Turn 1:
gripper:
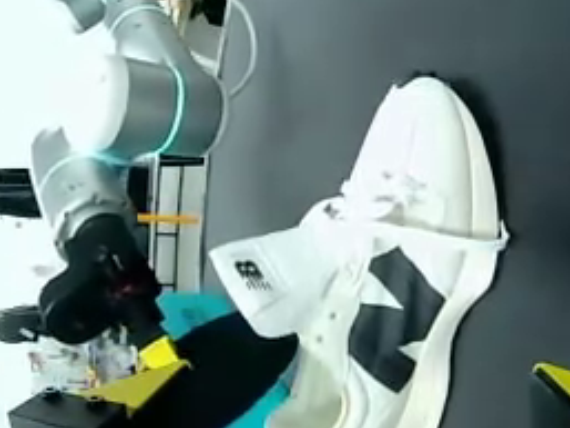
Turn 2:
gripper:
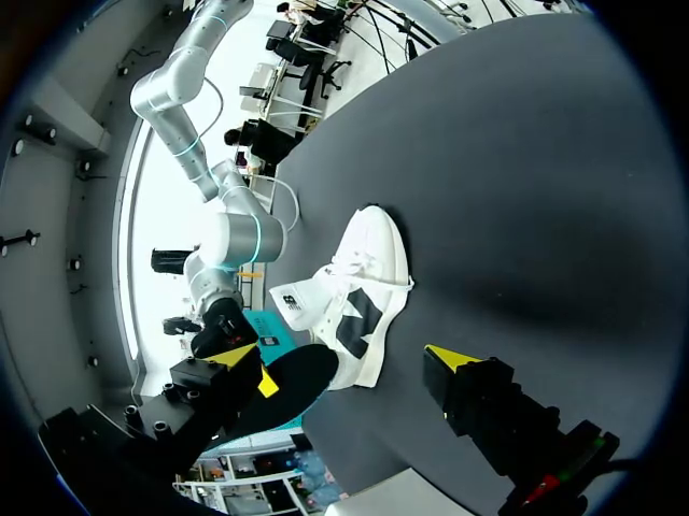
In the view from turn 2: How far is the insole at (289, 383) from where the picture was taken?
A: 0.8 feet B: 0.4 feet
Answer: A
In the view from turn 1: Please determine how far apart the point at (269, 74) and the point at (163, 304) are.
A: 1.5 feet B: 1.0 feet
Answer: A
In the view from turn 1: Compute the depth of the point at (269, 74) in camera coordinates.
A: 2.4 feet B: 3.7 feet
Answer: A
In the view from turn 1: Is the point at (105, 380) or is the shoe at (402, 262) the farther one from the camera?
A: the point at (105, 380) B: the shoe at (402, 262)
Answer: A
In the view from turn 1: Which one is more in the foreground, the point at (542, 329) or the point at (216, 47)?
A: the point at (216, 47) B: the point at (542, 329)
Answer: B
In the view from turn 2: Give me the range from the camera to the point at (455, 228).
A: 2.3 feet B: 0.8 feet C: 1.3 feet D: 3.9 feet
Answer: B
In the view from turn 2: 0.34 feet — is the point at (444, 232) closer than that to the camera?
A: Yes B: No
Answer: B
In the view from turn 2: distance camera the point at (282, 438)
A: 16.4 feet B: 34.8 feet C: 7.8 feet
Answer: C
